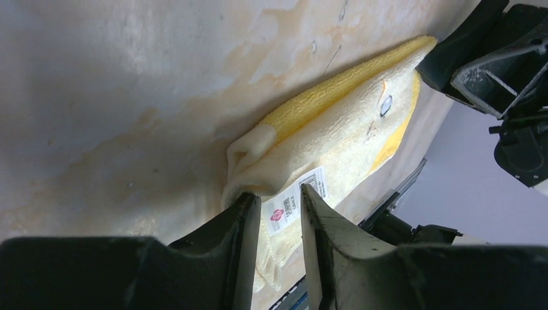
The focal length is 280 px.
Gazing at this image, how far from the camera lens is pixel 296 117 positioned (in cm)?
14.6

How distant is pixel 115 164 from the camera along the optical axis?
0.297ft

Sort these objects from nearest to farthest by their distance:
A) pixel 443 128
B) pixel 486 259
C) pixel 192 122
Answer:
pixel 486 259 → pixel 192 122 → pixel 443 128

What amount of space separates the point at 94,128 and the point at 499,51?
11.57 inches

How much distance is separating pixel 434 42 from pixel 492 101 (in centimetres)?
7.6

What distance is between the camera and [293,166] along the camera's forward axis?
0.144 m

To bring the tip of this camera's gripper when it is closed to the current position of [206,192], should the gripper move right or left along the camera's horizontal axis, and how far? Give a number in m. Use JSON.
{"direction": "left", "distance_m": 0.034}

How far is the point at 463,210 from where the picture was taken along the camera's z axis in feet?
2.500

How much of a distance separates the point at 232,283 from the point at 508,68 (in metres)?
0.304

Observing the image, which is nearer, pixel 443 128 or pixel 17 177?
pixel 17 177

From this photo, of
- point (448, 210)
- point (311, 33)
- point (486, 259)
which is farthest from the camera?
point (448, 210)

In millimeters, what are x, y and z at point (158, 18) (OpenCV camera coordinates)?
(-34, -39, 79)

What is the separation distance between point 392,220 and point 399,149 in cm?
18.7

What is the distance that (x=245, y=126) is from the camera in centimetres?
13.0

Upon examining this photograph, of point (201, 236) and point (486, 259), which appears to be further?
point (201, 236)

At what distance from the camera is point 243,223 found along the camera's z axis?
9.3 centimetres

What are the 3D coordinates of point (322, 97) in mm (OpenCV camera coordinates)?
(25, -33, 157)

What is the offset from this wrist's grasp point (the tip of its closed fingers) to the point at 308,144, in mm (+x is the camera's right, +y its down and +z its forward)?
(16, -25, 3)

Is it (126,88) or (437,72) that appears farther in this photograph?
(437,72)

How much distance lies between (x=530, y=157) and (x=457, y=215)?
526 mm

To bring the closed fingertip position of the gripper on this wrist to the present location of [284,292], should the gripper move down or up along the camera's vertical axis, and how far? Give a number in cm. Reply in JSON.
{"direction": "down", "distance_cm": 15.2}

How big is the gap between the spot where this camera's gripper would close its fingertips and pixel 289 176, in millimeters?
11

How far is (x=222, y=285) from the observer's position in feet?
0.175

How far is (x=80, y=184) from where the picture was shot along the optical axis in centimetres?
8.5

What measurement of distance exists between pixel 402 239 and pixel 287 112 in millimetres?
479

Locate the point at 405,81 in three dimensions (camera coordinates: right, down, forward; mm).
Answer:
(106, -62, 232)

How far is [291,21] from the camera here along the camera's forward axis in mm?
119
